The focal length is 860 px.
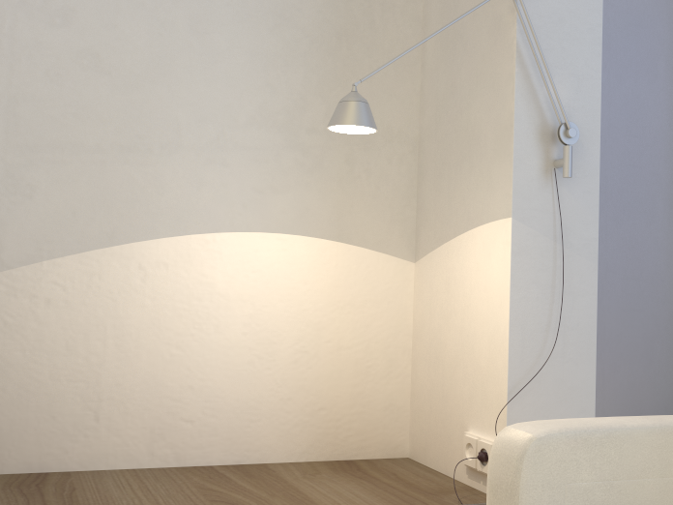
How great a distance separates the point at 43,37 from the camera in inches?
118

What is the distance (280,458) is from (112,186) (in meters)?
1.19

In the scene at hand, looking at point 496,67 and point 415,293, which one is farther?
point 415,293

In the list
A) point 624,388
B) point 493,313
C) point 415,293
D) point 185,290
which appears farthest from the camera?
point 624,388

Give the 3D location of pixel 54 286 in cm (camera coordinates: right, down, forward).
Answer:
(-98, 12, 299)

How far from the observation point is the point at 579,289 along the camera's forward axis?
292 cm

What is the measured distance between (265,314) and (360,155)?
739 millimetres

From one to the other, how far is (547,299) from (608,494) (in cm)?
114

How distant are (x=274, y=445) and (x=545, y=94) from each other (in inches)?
63.8

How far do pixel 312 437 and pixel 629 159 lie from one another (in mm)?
3088

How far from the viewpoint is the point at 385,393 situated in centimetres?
343

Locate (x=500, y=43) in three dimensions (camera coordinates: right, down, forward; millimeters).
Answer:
(566, -723, 2944)

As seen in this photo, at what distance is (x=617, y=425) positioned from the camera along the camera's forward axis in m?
1.83

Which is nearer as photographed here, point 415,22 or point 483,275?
point 483,275

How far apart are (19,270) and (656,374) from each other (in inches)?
158

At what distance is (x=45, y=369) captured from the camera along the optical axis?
2.97m

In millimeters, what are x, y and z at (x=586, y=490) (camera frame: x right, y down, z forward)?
(515, 491, 1780)

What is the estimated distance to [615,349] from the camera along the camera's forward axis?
208 inches

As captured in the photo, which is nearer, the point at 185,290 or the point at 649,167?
the point at 185,290

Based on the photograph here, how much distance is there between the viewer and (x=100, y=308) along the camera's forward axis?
3.04 meters

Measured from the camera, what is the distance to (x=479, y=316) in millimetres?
2996

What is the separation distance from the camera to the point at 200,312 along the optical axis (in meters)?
3.17

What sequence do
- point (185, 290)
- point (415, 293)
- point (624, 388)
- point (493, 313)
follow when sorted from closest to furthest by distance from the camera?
point (493, 313) → point (185, 290) → point (415, 293) → point (624, 388)
